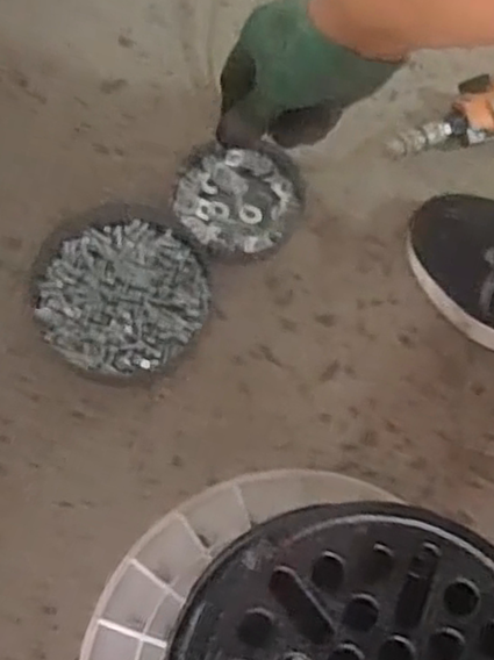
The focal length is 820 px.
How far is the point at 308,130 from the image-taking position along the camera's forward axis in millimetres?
546

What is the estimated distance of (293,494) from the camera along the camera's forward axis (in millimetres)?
390

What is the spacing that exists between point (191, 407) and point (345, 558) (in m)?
0.33

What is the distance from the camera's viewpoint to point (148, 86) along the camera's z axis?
2.293 ft

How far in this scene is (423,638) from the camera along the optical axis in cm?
29.0

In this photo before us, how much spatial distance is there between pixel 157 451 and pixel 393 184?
29.3cm

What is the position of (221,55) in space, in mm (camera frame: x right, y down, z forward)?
(-23, -244, 718)

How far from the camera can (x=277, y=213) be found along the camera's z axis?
670mm

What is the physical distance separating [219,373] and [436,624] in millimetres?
355

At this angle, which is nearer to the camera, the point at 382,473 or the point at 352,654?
the point at 352,654

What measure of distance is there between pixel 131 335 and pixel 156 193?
125 mm

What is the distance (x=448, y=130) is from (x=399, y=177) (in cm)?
5.5

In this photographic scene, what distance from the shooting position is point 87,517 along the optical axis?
59.1cm

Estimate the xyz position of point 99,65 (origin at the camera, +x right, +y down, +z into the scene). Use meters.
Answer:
(-0.129, -0.230, 0.705)

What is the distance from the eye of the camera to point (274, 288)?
653 mm

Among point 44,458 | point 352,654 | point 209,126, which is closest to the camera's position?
point 352,654

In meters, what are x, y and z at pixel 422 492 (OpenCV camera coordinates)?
(0.131, 0.121, 0.612)

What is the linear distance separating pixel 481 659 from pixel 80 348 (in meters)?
0.40

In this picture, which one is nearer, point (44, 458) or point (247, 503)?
point (247, 503)

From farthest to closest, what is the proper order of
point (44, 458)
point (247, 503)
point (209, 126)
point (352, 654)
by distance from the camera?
point (209, 126)
point (44, 458)
point (247, 503)
point (352, 654)

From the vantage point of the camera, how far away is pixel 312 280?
65.6 cm

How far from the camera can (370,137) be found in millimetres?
689

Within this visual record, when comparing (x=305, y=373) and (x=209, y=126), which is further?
(x=209, y=126)
